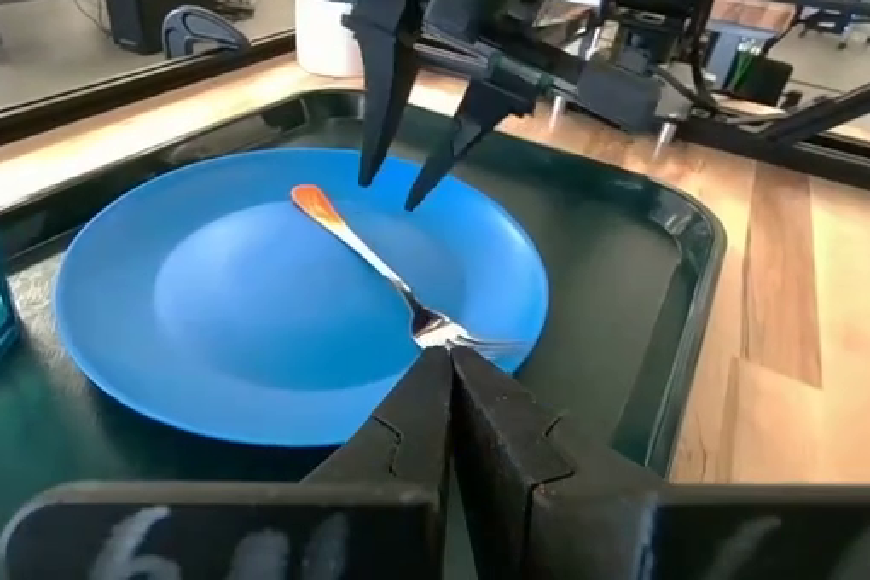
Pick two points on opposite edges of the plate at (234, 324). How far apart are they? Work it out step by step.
Actual size: about 23.7 cm
Edge pixels: (55, 297), (546, 297)
Apparent size = 546 - 55 = 491 px
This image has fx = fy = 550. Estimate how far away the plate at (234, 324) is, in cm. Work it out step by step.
Distance = focal length * actual size / apparent size = 550 * 23.7 / 491 = 26.5 cm
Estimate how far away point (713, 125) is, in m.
0.537
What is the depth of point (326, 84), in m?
0.584
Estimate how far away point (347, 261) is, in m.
0.330
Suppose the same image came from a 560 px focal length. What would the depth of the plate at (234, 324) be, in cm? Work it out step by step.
Distance = focal length * actual size / apparent size = 560 * 23.7 / 491 = 27.0 cm
